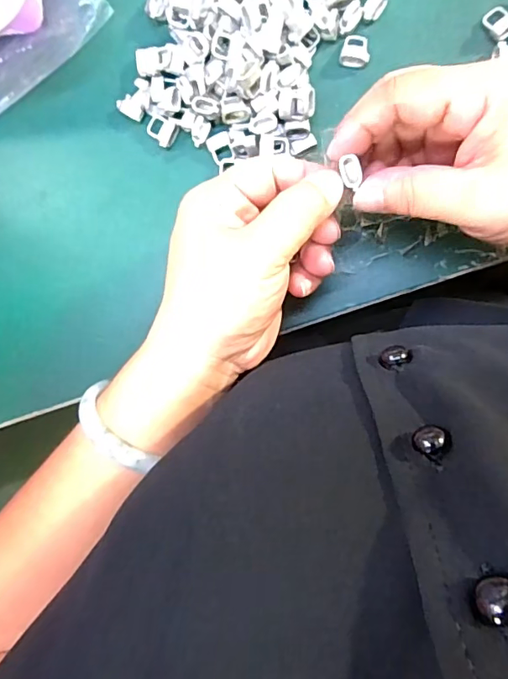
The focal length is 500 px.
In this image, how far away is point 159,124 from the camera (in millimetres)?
289

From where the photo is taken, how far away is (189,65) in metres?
0.273

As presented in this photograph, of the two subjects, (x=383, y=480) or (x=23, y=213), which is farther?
(x=23, y=213)

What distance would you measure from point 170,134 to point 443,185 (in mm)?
165

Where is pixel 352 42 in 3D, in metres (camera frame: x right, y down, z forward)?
(0.055, -0.166, 0.269)

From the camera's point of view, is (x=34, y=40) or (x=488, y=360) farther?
(x=34, y=40)

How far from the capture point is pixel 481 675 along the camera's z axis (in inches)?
3.94

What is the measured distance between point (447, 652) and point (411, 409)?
0.073m

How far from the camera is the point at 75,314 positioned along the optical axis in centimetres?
31.1

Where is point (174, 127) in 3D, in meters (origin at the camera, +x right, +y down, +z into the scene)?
(-0.046, -0.124, 0.285)

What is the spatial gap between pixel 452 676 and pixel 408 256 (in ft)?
0.698

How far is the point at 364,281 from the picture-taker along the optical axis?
279mm

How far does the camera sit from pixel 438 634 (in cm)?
10.7

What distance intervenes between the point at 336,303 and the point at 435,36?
6.21 inches

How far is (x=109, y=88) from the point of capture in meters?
0.297

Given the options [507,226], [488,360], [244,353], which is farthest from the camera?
[244,353]

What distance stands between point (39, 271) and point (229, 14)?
0.608ft

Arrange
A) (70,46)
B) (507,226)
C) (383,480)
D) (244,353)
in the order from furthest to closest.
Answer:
1. (70,46)
2. (244,353)
3. (507,226)
4. (383,480)

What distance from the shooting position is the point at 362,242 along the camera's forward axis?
0.911ft

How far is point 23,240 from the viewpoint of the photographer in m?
0.312

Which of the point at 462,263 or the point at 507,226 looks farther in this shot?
the point at 462,263

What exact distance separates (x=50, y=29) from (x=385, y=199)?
23.5cm

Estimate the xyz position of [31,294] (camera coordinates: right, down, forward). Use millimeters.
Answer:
(-137, -29, 313)
